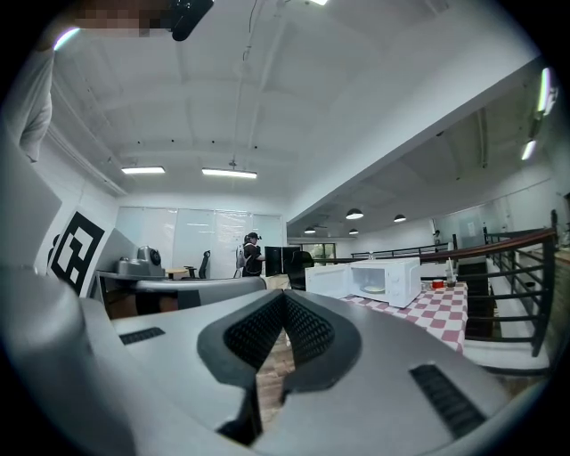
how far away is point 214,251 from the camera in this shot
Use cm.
331

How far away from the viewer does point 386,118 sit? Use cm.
114

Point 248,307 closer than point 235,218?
Yes.

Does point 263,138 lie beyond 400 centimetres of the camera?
No.

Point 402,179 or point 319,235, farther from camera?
point 319,235

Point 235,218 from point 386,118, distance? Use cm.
389

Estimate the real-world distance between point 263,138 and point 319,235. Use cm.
490

